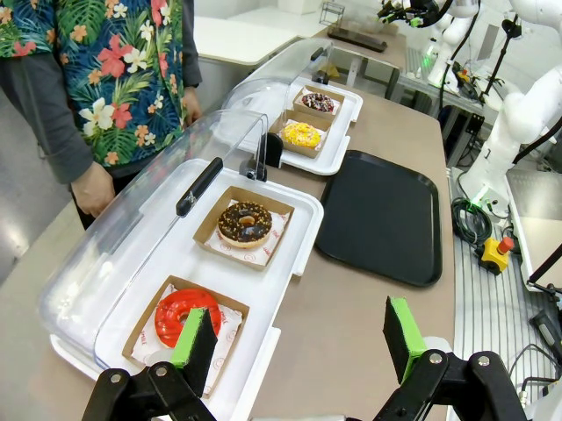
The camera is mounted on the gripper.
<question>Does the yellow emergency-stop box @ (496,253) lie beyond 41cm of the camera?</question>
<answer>Yes</answer>
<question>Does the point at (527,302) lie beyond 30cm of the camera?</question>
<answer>Yes</answer>
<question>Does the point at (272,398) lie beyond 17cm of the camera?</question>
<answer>Yes</answer>
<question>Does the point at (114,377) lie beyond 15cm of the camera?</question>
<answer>No</answer>
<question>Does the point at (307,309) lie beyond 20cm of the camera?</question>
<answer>Yes</answer>
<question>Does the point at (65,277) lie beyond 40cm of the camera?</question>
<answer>No</answer>
